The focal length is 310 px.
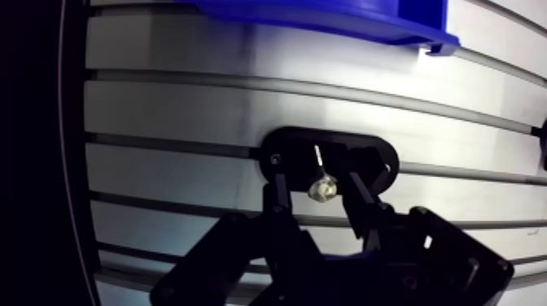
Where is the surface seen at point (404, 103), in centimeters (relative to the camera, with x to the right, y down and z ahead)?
(11.1, -4.1, 22.2)

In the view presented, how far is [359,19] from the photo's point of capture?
138 mm

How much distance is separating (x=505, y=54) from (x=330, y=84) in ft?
0.556

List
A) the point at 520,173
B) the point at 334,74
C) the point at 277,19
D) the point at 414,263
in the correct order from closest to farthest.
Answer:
the point at 414,263, the point at 277,19, the point at 334,74, the point at 520,173

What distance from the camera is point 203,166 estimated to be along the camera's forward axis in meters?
0.227

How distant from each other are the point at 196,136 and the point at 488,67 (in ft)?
0.811

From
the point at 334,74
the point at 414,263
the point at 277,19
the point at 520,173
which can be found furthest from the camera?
the point at 520,173

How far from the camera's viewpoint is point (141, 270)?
0.254 meters

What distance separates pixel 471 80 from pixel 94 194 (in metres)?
0.330

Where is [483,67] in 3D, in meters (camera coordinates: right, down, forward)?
(0.185, -0.074, 0.205)

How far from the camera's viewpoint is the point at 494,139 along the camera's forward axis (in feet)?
0.724

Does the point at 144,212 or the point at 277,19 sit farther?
the point at 144,212

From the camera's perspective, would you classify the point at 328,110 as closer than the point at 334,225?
Yes

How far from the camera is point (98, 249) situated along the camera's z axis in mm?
250

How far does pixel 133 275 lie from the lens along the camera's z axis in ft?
0.831

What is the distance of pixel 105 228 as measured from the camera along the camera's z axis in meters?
0.242

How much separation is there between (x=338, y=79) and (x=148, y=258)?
0.702 feet

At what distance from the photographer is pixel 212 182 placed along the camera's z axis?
0.231 m

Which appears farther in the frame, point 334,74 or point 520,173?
point 520,173

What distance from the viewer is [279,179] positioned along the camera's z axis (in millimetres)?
169

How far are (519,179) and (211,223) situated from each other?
30.5cm

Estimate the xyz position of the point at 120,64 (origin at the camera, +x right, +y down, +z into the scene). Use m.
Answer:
(-0.104, -0.067, 0.206)

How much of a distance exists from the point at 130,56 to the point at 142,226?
13.6 cm
